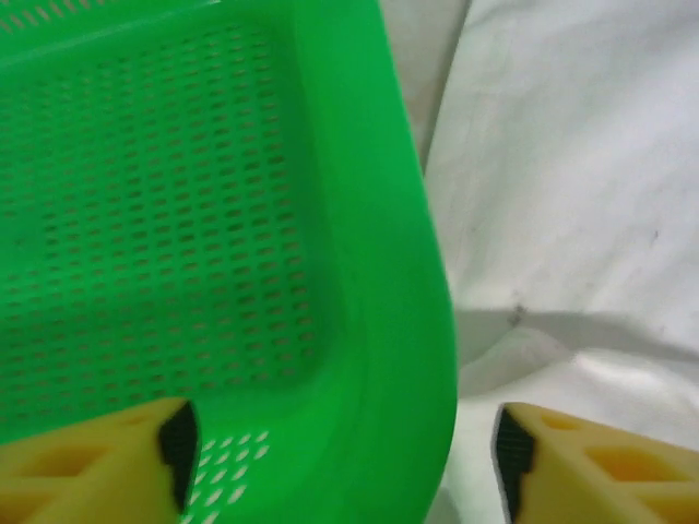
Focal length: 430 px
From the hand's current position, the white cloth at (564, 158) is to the right.
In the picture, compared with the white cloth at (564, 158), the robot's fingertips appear lower.
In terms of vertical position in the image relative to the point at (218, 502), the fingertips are further up.
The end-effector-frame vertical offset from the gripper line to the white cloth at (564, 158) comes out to 34 millimeters up.
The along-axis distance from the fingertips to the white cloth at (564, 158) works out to 108 millimeters.
